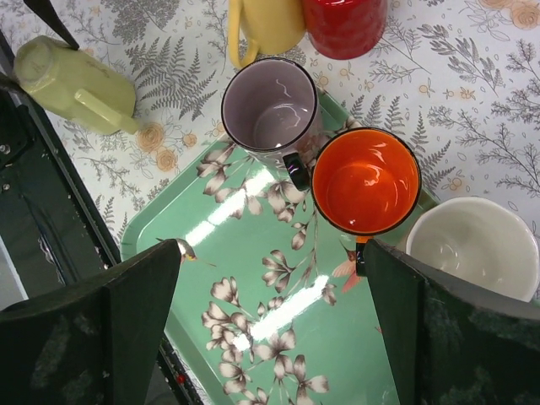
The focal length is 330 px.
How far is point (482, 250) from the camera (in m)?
0.273
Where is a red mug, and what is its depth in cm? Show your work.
Pixel: (346, 29)
Opposite edges: (307, 29), (383, 29)
Span in pixels = 383 - 307 = 76 px
Real span: about 8.2 cm
Distance from the camera = focal length * real span / span in pixels = 330 * 8.2 / 76 = 35.6 cm
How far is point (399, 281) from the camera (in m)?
0.109
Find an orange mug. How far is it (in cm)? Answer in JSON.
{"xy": [366, 179], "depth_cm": 34.5}
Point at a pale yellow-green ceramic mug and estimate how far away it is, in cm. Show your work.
Pixel: (73, 86)
Opposite edges: (65, 117), (93, 58)
Span in pixels = sqrt((93 - 65)^2 + (117 - 58)^2) = 65 px
Real span: about 7.5 cm
Distance from the camera = focal length * real span / span in pixels = 330 * 7.5 / 65 = 38.1 cm
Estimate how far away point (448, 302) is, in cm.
7.9
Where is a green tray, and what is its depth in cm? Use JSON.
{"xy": [267, 328], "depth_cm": 35.3}
